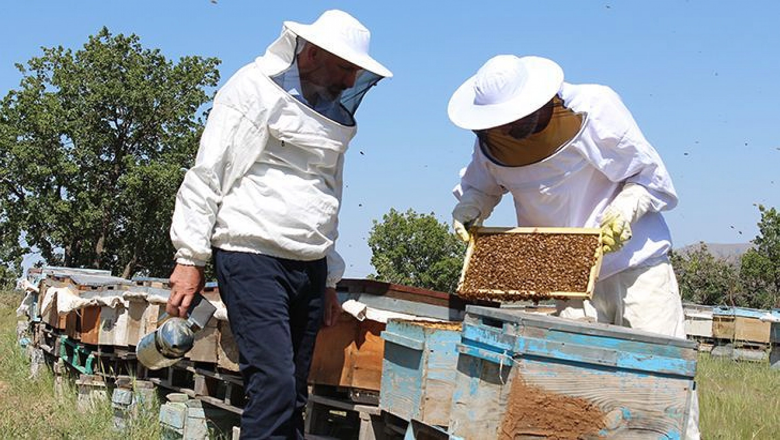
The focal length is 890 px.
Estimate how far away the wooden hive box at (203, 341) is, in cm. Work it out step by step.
Endpoints: (214, 317), (214, 363)
Real size ≈ 28.0 cm
Apparent size = 363 - 317 = 46 px
Depth = focal length · real size / apparent size = 890 · 28.0 / 46 = 541.7 cm
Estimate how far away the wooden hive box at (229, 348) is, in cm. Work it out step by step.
Endpoints: (226, 320), (228, 370)
Real size ≈ 30.0 cm
Apparent size = √((228 - 226)² + (370 - 320)²) = 50 px
Depth = focal length · real size / apparent size = 890 · 30.0 / 50 = 534.0 cm
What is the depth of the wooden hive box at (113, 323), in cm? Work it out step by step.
Endpoints: (119, 305), (119, 345)
Real size ≈ 29.5 cm
Apparent size = 345 - 305 = 40 px
Depth = focal length · real size / apparent size = 890 · 29.5 / 40 = 656.4 cm
